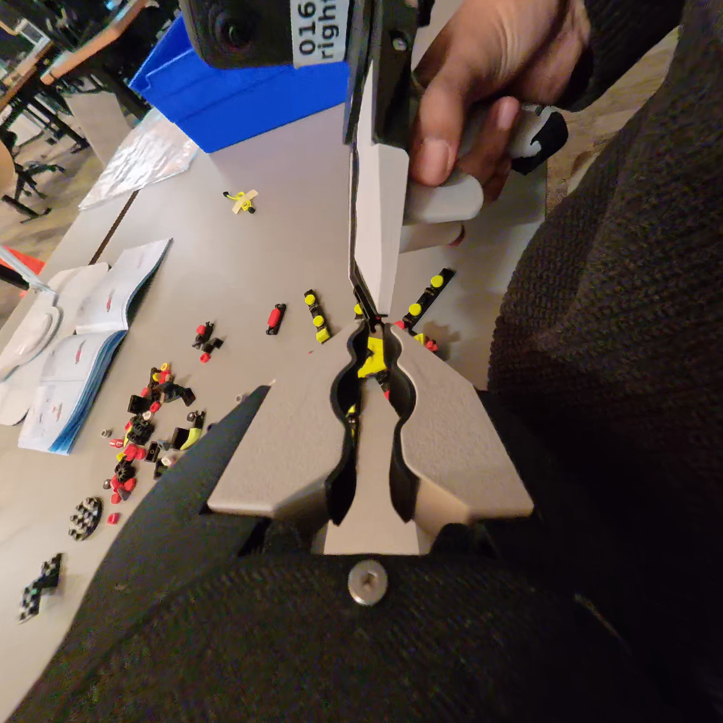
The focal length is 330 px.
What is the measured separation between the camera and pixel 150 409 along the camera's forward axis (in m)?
0.30

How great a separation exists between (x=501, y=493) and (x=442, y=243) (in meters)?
0.14

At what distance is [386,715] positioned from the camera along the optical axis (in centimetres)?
4.0

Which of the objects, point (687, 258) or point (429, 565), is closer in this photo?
point (429, 565)

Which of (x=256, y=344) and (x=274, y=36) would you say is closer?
(x=274, y=36)

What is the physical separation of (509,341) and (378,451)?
0.10m

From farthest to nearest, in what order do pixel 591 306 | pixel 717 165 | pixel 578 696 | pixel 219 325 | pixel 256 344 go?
pixel 219 325 > pixel 256 344 > pixel 591 306 > pixel 717 165 > pixel 578 696

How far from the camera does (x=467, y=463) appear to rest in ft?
0.24

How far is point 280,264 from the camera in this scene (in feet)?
1.02

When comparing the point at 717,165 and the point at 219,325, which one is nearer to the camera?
the point at 717,165

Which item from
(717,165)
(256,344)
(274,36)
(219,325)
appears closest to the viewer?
(717,165)

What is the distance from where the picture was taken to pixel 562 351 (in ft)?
0.41

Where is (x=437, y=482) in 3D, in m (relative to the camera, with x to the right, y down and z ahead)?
(0.016, 0.025, 0.068)

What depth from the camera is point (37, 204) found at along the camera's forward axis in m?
3.62

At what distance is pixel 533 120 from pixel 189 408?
308 millimetres

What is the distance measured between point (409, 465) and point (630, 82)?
34.3 centimetres

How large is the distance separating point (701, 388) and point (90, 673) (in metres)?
0.14

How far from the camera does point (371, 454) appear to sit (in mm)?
199

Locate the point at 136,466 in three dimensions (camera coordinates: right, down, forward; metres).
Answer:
(-0.183, 0.086, 0.283)

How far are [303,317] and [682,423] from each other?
23.0 centimetres

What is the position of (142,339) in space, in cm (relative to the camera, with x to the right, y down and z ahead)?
(-22.8, -2.2, 35.9)

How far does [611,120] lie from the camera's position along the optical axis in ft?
0.79

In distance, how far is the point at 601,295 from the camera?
11.2 cm
